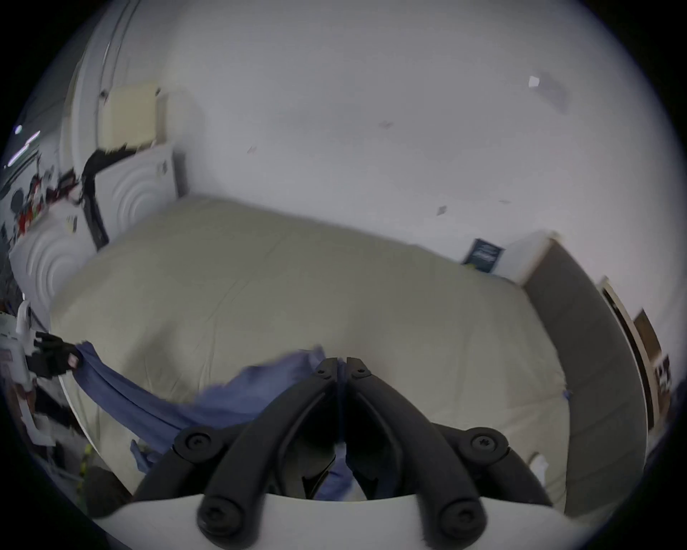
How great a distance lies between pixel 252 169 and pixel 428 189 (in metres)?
0.875

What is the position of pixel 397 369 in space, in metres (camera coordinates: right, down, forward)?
(0.123, 0.214, 0.420)

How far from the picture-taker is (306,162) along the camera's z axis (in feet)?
2.717

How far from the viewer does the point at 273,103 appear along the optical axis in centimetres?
67.7

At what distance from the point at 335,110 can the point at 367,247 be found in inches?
23.73

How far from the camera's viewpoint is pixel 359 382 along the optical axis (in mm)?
82

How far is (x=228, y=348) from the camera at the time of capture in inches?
15.21

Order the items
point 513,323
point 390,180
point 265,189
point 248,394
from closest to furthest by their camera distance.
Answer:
point 248,394 < point 513,323 < point 390,180 < point 265,189

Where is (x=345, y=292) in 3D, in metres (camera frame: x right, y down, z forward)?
(0.005, 0.050, 0.580)

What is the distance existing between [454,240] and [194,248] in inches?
43.50

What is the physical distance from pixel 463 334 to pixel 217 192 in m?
1.432

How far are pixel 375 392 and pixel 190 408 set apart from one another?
0.408m

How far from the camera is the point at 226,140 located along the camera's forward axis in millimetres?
829

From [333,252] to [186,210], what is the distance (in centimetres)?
82.7

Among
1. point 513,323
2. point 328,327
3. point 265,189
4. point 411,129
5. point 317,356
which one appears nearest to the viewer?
point 317,356

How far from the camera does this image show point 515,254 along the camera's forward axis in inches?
31.07

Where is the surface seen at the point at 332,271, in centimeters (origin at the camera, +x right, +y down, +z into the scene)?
(-3.6, -1.1, 64.0)

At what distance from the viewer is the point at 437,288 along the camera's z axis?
666 mm

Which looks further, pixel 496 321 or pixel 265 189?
pixel 265 189

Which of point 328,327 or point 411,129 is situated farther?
point 411,129

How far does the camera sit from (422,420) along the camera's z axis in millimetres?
55

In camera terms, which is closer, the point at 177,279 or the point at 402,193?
the point at 177,279

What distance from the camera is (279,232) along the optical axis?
77.3cm
